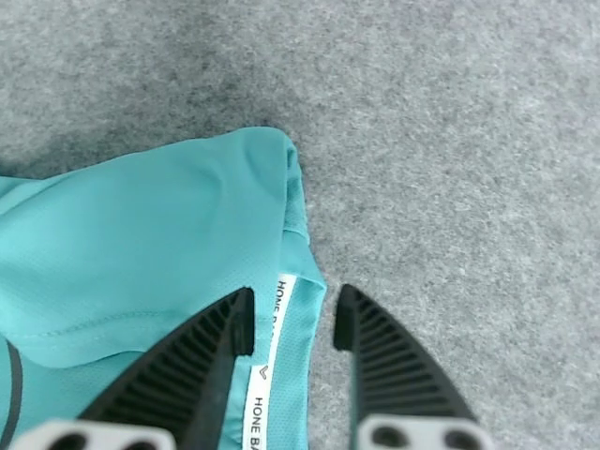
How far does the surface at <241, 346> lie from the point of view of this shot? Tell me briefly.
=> 118 millimetres or so.
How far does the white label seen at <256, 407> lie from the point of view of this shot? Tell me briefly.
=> 174 millimetres or so.
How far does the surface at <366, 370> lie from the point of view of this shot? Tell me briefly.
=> 92 millimetres or so.
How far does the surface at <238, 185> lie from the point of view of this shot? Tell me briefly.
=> 176 millimetres or so.
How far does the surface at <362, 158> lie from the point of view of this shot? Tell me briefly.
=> 191 millimetres or so.
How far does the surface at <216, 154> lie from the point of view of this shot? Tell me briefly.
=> 179 millimetres or so.
